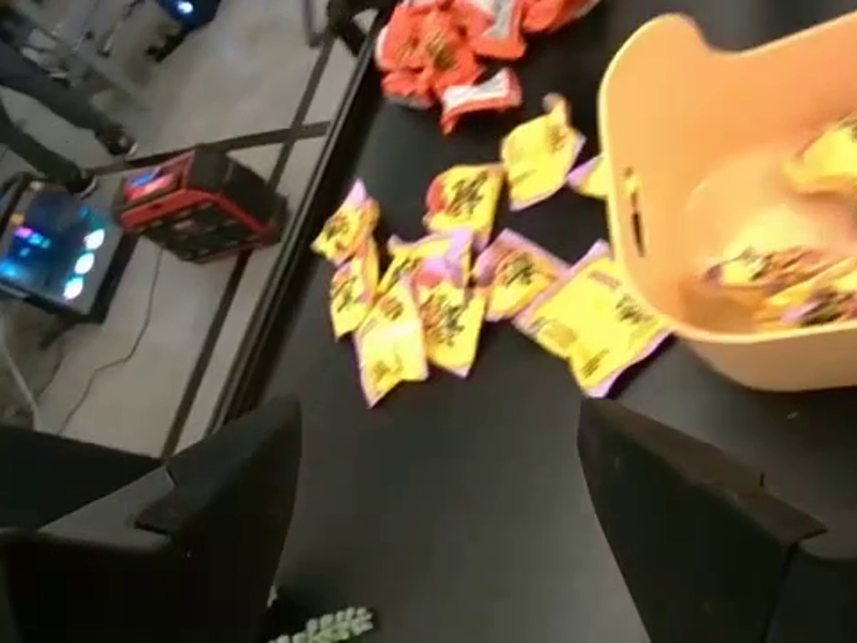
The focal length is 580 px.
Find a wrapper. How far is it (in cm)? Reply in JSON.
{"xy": [588, 322], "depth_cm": 35.7}
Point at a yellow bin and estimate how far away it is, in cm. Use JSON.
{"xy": [711, 113], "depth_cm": 33.3}
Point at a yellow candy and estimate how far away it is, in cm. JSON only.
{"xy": [541, 149], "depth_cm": 42.6}
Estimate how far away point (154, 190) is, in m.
1.861
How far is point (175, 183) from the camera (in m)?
1.795
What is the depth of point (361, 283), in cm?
46.7
